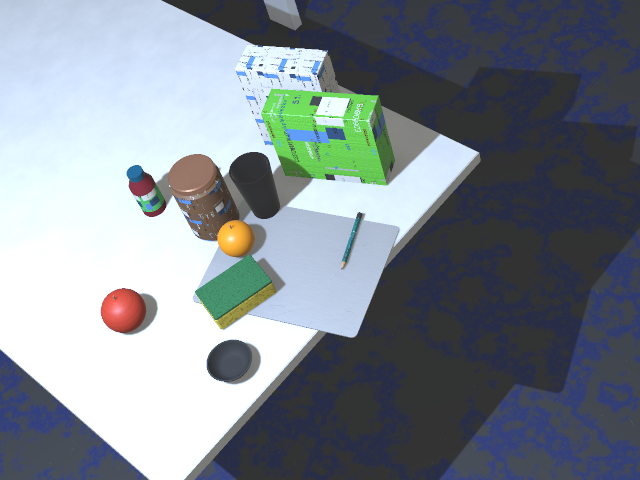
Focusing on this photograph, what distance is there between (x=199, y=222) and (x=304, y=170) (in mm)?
216

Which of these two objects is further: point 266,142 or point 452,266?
point 452,266

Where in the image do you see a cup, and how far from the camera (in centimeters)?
[259, 190], 172.0 centimeters

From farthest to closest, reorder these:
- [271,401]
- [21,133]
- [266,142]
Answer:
[271,401] > [21,133] > [266,142]

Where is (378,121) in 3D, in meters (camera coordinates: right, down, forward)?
(0.098, -0.198, 1.691)

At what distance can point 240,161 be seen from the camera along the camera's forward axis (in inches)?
68.74

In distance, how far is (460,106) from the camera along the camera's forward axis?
8.991ft

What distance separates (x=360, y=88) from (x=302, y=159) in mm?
1124

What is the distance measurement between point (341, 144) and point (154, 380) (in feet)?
1.65

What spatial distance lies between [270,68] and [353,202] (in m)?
0.27

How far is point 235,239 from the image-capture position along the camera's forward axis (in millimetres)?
1712

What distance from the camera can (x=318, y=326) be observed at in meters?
1.64

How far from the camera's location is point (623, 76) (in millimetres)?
2674

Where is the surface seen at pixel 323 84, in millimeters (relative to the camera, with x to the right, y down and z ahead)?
(6, -265, 1724)

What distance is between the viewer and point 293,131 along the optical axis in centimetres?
172.9

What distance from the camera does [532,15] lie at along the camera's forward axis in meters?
2.88

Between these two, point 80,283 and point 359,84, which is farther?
point 359,84

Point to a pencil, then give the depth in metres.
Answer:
(351, 239), 1.714 metres

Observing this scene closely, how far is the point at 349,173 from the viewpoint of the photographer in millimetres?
1781
